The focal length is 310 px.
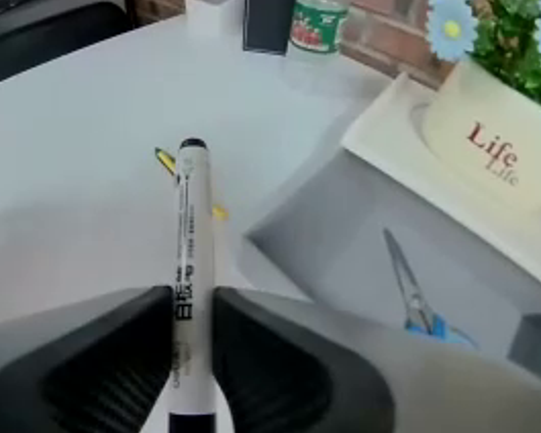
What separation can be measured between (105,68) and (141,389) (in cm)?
45.2

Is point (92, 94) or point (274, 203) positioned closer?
point (274, 203)

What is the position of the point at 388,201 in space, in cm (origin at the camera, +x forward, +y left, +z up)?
(28.1, -10.6, 1.1)

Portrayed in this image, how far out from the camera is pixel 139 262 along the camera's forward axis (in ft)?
0.78

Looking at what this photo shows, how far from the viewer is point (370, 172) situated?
27.0cm

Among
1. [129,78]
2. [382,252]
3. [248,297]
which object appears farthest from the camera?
[129,78]

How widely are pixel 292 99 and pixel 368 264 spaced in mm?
237

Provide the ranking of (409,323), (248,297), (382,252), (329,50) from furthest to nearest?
(329,50)
(382,252)
(409,323)
(248,297)

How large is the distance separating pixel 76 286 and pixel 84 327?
0.18 m

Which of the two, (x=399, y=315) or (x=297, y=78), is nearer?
(x=399, y=315)

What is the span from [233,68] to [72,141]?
256 millimetres

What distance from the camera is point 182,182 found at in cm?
12.9

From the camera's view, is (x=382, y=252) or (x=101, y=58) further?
(x=101, y=58)

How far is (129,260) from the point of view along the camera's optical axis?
0.24 meters

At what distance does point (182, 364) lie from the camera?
11.1 cm

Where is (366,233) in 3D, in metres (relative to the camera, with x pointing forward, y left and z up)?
(0.277, -0.084, -0.016)

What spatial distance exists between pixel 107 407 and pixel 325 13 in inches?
14.83

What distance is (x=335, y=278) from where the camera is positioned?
25.3 cm

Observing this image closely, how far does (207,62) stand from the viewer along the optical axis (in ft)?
1.38

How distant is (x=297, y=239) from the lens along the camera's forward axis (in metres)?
0.27

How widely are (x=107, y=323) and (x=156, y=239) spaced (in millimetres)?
182

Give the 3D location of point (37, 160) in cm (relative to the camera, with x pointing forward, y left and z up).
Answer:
(27.1, 25.1, 5.1)

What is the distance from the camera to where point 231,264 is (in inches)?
9.94
